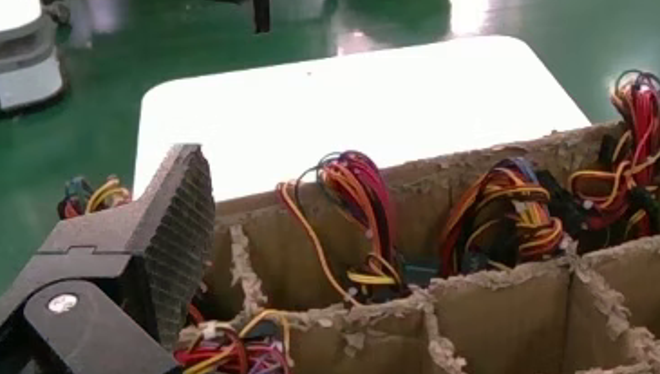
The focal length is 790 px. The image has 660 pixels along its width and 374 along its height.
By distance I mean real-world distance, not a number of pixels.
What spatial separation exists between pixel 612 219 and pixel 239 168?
0.559 meters

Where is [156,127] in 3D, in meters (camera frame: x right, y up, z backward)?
(-0.224, 0.080, -1.056)

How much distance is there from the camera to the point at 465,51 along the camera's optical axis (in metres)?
1.140

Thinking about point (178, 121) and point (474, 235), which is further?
point (178, 121)

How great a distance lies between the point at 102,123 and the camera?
241.1 cm

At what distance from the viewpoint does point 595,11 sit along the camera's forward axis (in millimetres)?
2682

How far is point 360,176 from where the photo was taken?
465mm

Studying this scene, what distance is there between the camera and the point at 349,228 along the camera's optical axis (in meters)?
0.493

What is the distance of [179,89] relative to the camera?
1.124 metres

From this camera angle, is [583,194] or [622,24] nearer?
[583,194]

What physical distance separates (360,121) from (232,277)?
58.1 centimetres

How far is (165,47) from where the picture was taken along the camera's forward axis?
2.754 m

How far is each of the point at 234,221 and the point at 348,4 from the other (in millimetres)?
2513

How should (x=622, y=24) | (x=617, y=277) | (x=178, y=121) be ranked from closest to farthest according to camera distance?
(x=617, y=277)
(x=178, y=121)
(x=622, y=24)

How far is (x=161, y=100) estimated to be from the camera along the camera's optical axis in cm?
110.4

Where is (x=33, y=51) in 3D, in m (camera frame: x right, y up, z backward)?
(-0.871, 0.406, -2.405)

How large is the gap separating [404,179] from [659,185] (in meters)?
0.166

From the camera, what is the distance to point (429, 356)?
0.414 metres

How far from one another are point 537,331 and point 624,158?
0.125 m

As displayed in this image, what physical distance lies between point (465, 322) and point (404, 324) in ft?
0.132

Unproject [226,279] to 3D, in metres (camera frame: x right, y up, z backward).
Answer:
(-0.060, -0.054, -0.484)

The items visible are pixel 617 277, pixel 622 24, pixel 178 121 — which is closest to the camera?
pixel 617 277
